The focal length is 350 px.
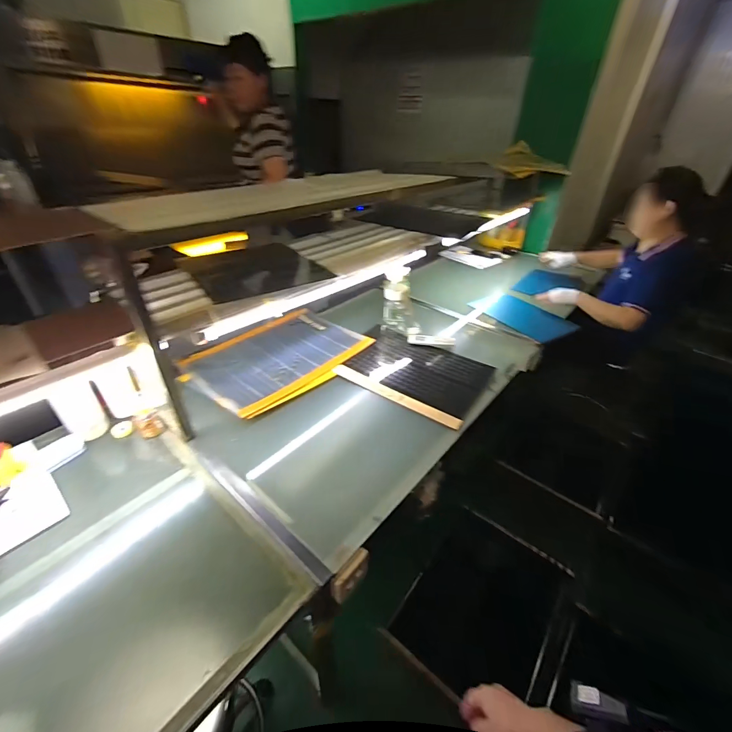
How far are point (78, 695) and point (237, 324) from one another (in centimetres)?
72.8

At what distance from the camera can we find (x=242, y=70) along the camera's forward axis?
1.60m

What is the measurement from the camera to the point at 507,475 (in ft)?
5.91

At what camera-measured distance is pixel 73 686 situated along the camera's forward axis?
1.898 ft

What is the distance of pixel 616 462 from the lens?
6.645 feet

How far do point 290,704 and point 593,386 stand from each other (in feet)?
6.97

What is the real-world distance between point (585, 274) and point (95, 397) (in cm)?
253.8

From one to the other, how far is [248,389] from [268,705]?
3.326 feet

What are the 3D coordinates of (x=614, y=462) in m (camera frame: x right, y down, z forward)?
(1.429, 0.556, 2.033)

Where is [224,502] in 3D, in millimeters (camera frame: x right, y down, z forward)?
(-314, 303, 782)

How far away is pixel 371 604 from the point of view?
130.4 cm

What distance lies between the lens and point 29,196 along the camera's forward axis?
1771 millimetres

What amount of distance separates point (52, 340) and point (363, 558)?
2.714ft

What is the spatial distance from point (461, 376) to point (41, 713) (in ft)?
3.91

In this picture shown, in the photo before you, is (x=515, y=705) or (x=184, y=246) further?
(x=184, y=246)

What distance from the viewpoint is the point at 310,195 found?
52.92 inches

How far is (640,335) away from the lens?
5.973ft

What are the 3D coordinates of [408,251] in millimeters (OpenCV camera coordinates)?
(178, -479, 1475)

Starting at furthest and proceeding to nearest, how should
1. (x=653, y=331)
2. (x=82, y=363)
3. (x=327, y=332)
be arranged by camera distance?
(x=653, y=331)
(x=327, y=332)
(x=82, y=363)

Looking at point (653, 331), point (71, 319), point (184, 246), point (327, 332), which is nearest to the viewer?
point (71, 319)

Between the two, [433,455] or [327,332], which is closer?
[433,455]

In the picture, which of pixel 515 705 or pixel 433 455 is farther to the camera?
pixel 433 455

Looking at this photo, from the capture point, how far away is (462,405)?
1094mm
